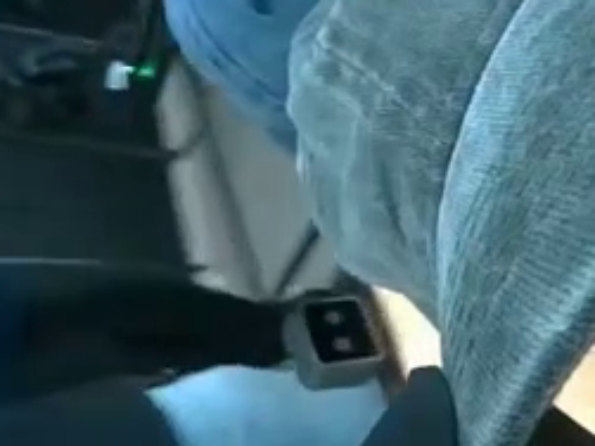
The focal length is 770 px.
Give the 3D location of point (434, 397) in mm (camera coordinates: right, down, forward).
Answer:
(18, 22, 95)

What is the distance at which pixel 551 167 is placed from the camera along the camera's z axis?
0.083 metres

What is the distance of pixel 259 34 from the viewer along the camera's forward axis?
315mm

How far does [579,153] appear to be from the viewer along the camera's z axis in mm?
80

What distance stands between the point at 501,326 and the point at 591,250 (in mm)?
14

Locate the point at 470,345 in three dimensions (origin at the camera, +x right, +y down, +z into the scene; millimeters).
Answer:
(20, 14, 87)

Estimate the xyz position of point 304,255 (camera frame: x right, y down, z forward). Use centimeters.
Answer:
(3.0, 9.3, 222.4)

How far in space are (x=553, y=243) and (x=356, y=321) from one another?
366 millimetres

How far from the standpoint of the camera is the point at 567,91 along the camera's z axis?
85 millimetres

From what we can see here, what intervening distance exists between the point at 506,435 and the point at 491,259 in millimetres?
20

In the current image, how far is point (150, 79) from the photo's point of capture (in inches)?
32.85

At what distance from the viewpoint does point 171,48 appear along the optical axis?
82.0 cm

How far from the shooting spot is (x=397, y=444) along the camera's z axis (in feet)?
0.264

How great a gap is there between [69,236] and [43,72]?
212.3 centimetres

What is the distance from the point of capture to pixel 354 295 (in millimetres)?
452

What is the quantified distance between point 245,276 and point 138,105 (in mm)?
1792

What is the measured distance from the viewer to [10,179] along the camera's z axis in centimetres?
287.9
